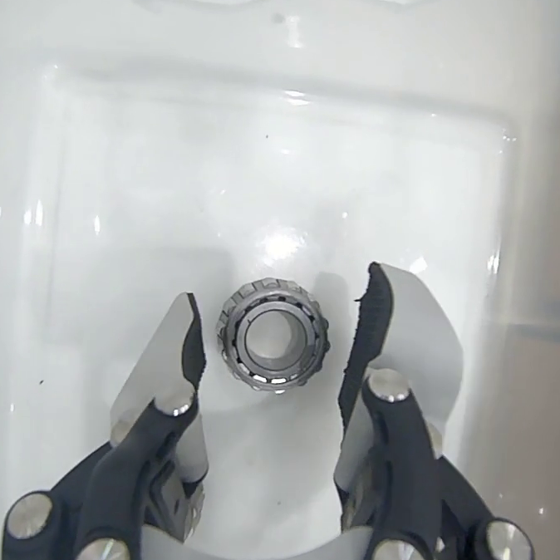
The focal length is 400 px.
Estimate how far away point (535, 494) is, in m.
0.124
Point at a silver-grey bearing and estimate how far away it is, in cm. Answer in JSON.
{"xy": [270, 341], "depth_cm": 13.9}
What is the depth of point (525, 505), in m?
0.128
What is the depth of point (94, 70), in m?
0.133
